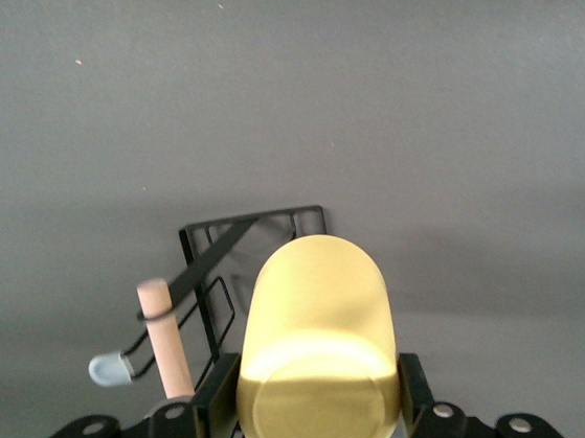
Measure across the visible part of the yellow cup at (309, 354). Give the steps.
Physical size: about 5.2 cm
Endpoints: (242, 354), (395, 354)
Size in pixels = 395 - 242 = 153 px
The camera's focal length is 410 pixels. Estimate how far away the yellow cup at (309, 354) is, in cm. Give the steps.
Depth = focal length * physical size / size in pixels = 410 * 5.2 / 153 = 13.9 cm
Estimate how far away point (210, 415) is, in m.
0.120
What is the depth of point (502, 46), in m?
0.312
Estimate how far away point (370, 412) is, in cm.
13.1
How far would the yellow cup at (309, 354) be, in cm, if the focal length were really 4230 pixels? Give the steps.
Depth = focal length * physical size / size in pixels = 4230 * 5.2 / 153 = 143.8 cm
